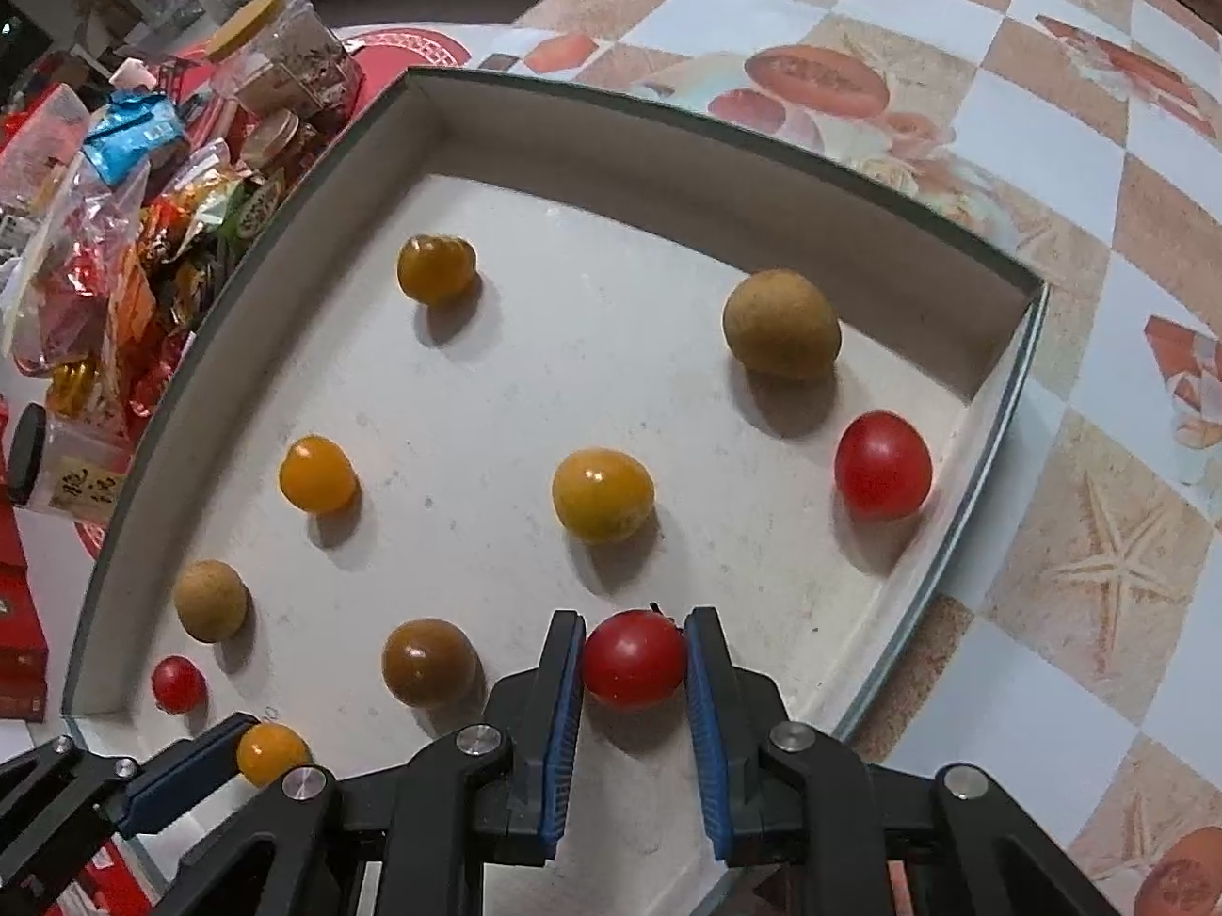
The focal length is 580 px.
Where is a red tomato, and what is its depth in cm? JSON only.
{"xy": [635, 658], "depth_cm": 11.0}
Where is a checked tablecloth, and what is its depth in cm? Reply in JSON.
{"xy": [1116, 311], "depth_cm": 12.3}
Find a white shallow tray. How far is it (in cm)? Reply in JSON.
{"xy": [494, 367], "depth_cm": 15.5}
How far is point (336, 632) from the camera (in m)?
0.146
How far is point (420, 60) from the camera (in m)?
0.508
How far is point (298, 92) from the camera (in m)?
0.442
